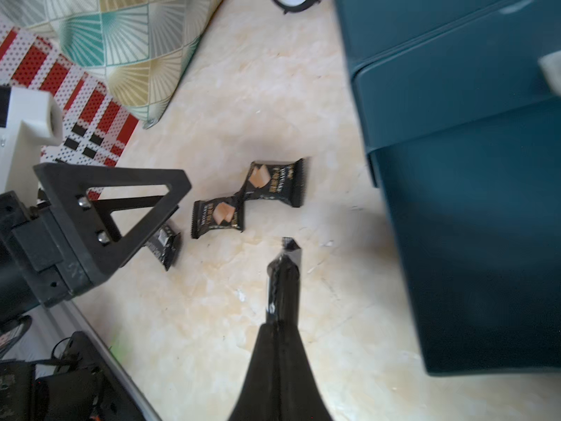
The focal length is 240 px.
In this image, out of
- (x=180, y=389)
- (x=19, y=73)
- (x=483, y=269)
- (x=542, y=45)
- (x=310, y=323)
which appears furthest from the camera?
(x=19, y=73)

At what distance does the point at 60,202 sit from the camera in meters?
0.121

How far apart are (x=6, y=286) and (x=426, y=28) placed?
0.255 meters

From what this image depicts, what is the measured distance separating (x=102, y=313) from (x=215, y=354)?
0.772 feet

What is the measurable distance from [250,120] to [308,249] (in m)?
0.214

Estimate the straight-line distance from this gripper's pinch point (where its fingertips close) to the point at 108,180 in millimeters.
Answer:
131

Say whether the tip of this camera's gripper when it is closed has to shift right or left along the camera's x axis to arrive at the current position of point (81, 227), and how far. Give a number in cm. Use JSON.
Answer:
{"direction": "left", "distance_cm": 10.6}

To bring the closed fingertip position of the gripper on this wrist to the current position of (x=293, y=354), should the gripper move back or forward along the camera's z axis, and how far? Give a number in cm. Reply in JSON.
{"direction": "back", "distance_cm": 2.1}

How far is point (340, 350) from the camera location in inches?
8.58

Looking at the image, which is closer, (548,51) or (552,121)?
(548,51)

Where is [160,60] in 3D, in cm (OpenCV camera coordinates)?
(-22.2, -25.7, 42.4)

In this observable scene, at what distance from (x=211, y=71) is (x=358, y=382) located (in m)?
0.501

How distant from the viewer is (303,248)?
263 millimetres

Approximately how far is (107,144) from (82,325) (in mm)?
363

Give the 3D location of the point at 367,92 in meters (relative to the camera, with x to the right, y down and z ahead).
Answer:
(0.048, -0.060, 0.129)

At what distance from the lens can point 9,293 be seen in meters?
0.137

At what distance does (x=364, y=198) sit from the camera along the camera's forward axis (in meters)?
0.251

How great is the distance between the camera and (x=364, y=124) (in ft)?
0.508

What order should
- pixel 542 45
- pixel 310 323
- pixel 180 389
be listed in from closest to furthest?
pixel 542 45 < pixel 310 323 < pixel 180 389

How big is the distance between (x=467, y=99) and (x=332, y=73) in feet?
0.723

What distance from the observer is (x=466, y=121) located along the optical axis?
15.3 centimetres

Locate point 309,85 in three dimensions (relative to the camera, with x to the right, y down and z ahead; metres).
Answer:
(0.040, -0.166, 0.334)

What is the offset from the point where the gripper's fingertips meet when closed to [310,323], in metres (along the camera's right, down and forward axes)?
(0.031, 0.055, 0.140)

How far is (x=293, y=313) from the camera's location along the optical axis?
9.5 cm

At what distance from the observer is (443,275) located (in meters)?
0.200

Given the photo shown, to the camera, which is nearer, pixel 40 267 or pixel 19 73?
pixel 40 267

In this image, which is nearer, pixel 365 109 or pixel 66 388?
pixel 365 109
